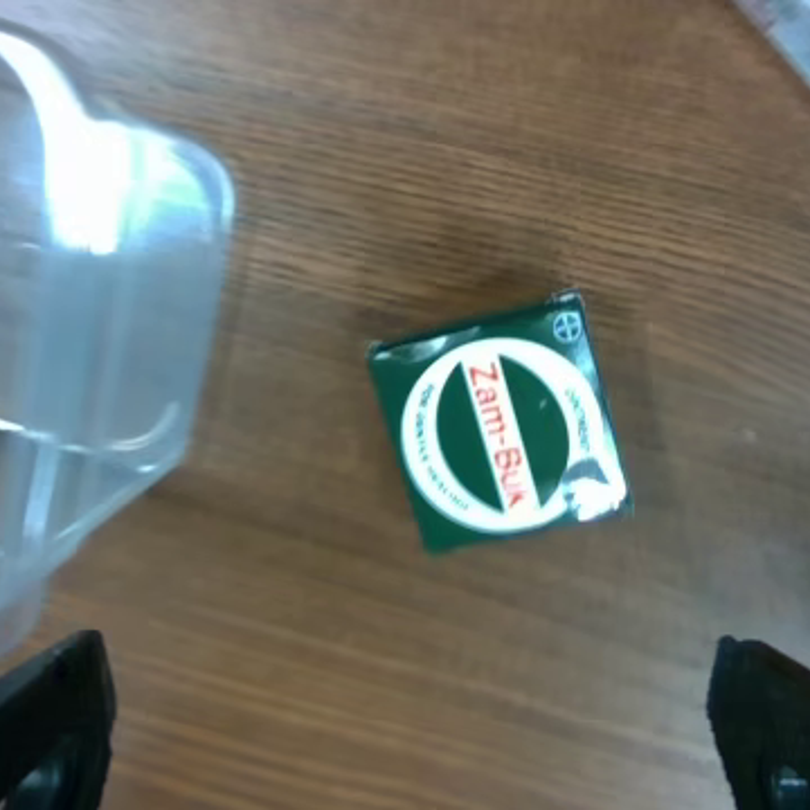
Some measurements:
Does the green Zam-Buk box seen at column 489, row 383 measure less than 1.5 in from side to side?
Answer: No
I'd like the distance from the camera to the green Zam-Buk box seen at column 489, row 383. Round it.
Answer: ~0.20 m
